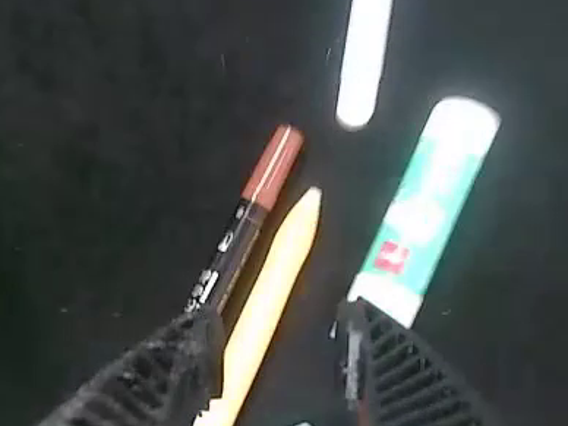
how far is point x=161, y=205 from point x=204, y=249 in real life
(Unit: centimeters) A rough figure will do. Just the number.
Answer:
2
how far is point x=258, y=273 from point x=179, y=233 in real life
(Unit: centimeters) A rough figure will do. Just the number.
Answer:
3
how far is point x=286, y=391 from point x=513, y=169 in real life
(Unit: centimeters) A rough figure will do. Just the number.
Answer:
10
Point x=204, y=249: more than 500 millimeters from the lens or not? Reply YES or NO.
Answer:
NO
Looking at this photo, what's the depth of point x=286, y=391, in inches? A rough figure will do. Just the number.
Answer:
8
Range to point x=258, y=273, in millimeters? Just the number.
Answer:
204
